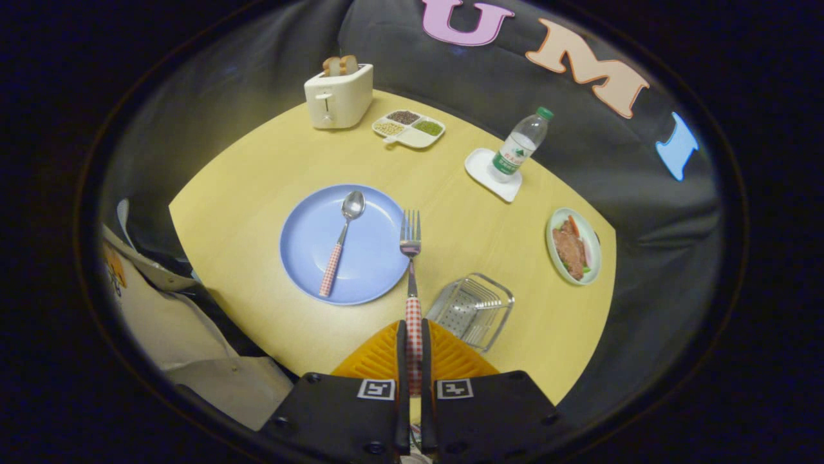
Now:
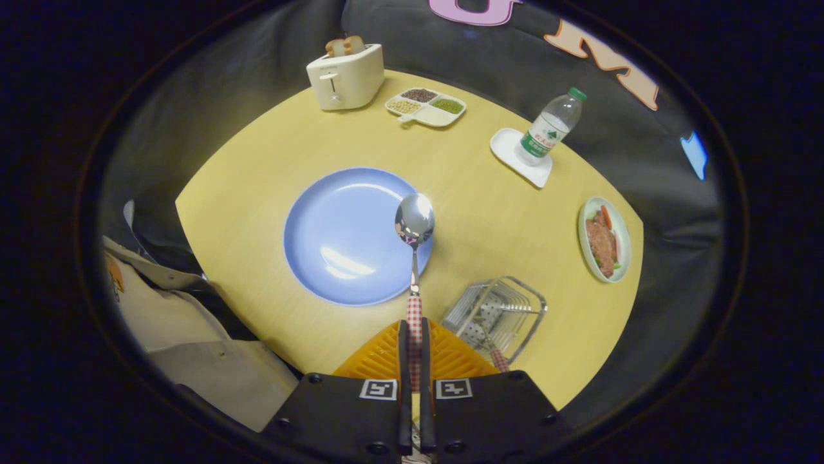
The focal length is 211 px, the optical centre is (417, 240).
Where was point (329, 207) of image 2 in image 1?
[321, 218]
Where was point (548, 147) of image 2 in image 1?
[516, 164]
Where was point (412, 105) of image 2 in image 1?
[397, 127]
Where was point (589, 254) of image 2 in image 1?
[557, 259]
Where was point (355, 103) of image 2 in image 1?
[345, 123]
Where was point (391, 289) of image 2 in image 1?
[378, 289]
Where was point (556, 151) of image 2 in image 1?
[525, 167]
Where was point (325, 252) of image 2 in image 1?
[317, 257]
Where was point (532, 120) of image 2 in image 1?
[504, 139]
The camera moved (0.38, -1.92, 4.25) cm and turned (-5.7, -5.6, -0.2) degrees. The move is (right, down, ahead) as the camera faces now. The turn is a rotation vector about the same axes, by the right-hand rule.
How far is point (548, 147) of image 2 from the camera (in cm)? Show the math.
Same point in image 1: (516, 164)
Lens distortion: too large to triangulate
Depth ~ 29.2 cm
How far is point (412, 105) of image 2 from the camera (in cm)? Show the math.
Same point in image 1: (397, 127)
Lens distortion: too large to triangulate
Depth ~ 37.2 cm
